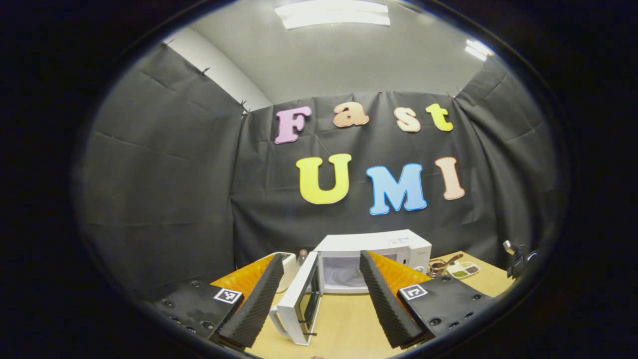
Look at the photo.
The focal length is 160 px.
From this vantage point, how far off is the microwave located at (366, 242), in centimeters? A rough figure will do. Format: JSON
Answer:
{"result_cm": 60}
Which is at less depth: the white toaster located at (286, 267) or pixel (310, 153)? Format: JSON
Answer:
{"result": "white toaster located at (286, 267)"}
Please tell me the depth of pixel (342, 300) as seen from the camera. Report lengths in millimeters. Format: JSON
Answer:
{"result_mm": 483}
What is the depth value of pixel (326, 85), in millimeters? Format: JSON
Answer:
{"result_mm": 2269}
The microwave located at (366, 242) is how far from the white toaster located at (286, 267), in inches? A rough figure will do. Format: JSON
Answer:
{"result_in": 15}
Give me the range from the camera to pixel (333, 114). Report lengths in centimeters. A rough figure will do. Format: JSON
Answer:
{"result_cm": 112}
